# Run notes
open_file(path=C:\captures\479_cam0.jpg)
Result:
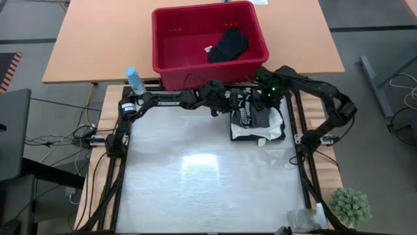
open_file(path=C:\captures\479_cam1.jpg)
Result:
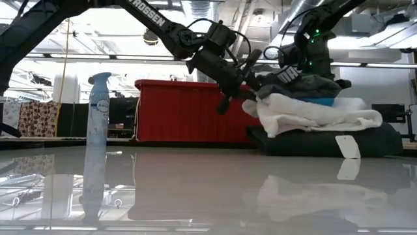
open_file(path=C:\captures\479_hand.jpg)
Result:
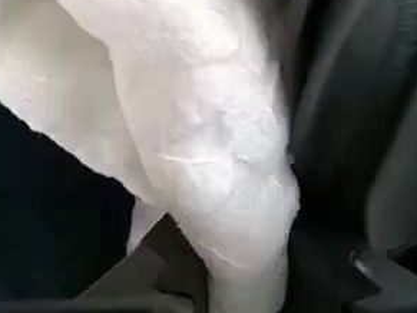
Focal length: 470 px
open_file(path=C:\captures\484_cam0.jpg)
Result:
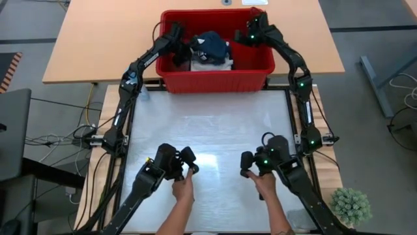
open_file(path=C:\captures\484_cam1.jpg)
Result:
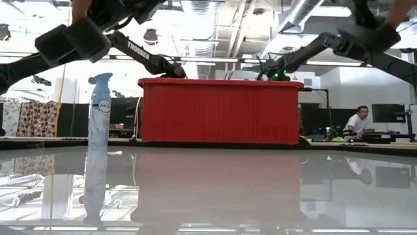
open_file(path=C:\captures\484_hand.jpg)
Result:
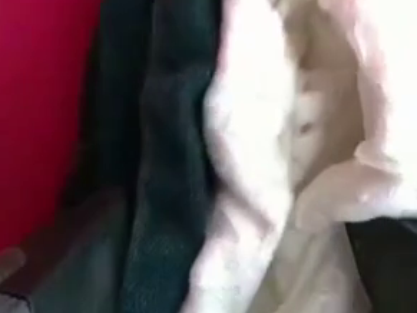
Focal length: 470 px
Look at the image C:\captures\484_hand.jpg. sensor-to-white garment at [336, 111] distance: 10.1 centimeters.
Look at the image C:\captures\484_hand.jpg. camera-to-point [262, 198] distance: 9.5 centimeters.
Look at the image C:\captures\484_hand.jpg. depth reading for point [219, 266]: 9.6 centimeters.
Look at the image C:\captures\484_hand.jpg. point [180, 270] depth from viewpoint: 9.8 centimeters.
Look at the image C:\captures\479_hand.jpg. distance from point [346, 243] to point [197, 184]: 2.6 centimeters.
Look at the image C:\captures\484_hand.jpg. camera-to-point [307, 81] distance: 10.2 centimeters.
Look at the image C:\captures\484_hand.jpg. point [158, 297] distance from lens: 9.8 centimeters.
